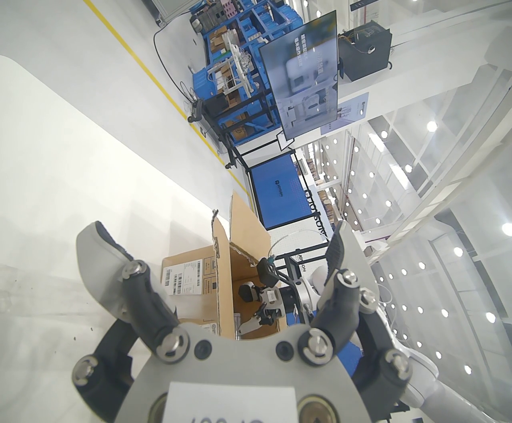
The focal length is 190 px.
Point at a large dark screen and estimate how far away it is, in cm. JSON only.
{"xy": [303, 76], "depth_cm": 218.8}
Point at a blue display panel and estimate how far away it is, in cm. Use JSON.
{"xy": [279, 188], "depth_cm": 379.2}
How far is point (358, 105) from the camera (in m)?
3.126
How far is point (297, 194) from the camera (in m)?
3.600
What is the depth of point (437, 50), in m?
2.571
